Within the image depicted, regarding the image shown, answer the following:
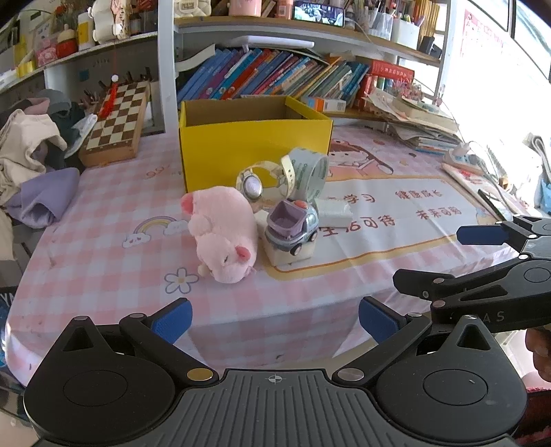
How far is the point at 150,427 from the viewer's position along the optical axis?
38mm

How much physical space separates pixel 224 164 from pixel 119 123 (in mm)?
354

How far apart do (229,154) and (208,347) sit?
265mm

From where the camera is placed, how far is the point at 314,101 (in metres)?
0.703

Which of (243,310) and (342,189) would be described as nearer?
(243,310)

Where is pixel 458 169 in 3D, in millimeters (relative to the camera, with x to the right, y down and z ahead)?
(530, -197, 589)

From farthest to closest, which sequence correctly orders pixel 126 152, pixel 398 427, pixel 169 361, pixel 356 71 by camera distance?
pixel 356 71 > pixel 126 152 > pixel 169 361 > pixel 398 427

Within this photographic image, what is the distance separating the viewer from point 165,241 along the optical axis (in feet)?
1.026

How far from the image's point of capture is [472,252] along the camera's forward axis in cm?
33.4

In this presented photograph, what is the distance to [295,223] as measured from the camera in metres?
0.251

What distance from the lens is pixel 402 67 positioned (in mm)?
739

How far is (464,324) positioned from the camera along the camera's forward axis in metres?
0.072

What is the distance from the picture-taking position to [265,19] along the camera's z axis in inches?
19.71

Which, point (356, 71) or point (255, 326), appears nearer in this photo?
point (255, 326)

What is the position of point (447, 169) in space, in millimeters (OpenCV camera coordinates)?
(460, -184, 563)

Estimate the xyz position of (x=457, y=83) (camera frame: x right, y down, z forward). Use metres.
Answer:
(0.925, -0.786, 0.891)

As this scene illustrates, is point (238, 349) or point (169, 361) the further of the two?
point (238, 349)

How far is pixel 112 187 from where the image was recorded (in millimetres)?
406

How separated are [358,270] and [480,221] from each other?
35.1 centimetres

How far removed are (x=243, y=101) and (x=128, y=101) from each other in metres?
0.316

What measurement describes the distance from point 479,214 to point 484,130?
46.49 inches

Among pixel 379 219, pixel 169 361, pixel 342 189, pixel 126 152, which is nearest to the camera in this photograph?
pixel 169 361

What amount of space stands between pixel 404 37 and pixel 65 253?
1.028 metres
